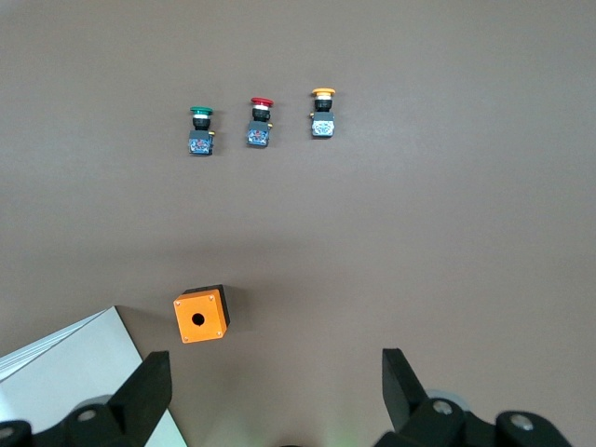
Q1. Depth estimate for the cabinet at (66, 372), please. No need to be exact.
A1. approximately 50 cm

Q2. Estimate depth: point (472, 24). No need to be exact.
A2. approximately 60 cm

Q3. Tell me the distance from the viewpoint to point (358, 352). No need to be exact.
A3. approximately 68 cm

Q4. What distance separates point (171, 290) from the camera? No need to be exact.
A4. approximately 67 cm

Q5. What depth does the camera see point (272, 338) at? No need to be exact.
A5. approximately 68 cm

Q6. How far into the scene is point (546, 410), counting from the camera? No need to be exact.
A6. approximately 69 cm

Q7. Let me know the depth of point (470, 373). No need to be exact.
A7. approximately 68 cm

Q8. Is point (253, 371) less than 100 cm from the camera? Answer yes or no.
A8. yes

